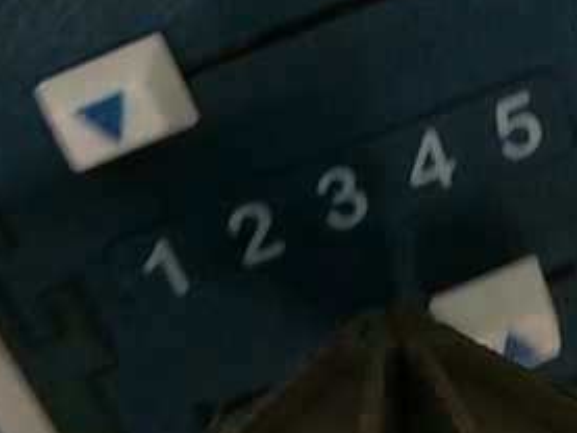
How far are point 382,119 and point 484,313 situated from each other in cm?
3.7

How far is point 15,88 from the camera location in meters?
0.13

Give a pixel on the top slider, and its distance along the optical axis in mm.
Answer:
(113, 113), 119 mm

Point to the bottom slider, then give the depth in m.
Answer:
(500, 309), 0.148 m

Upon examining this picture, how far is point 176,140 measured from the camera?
135mm

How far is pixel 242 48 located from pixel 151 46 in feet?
0.05

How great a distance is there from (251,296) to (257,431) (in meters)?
0.05

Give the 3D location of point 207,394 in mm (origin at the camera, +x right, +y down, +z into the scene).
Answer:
(-13, 29, 151)

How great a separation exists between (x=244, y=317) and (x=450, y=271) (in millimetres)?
34

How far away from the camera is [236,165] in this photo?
13.7 cm

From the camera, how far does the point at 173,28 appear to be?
129 mm

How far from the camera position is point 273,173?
0.14 meters

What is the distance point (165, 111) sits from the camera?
121 mm

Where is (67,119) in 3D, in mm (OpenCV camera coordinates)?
(-29, -13, 119)

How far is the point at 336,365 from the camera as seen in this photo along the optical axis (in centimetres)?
11.4

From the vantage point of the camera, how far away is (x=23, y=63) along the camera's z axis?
0.13 m
